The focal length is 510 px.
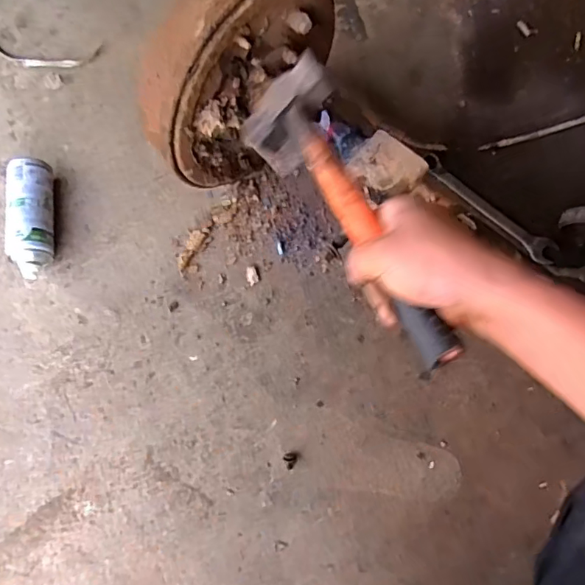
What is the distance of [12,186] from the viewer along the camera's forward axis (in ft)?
2.534

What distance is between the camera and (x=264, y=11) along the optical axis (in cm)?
58.2

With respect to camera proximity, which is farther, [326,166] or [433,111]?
[433,111]

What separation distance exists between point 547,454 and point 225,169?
604 mm

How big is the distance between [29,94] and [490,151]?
0.774m

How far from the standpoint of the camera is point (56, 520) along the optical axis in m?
0.707

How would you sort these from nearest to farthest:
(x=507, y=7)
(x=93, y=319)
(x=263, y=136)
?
(x=263, y=136), (x=93, y=319), (x=507, y=7)

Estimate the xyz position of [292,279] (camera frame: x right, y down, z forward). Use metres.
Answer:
(-0.001, -0.020, 0.792)

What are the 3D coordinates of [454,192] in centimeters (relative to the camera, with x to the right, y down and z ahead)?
(25.7, -15.9, 81.7)

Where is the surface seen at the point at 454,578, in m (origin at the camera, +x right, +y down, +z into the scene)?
(0.208, 0.369, 0.663)

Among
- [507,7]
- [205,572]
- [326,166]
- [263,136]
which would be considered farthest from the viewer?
[507,7]

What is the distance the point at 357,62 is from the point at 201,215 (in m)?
0.377

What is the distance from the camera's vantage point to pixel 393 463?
714 mm

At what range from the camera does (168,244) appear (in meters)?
0.808

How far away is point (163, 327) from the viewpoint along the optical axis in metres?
0.776

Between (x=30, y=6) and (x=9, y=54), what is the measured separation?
0.356 ft

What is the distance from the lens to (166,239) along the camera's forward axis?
0.810 meters

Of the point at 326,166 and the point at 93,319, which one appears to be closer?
the point at 326,166

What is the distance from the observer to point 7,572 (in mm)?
690

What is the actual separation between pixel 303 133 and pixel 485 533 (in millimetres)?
564

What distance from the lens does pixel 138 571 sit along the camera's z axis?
686mm

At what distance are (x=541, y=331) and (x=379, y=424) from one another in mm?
440

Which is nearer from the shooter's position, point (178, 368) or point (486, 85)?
point (178, 368)
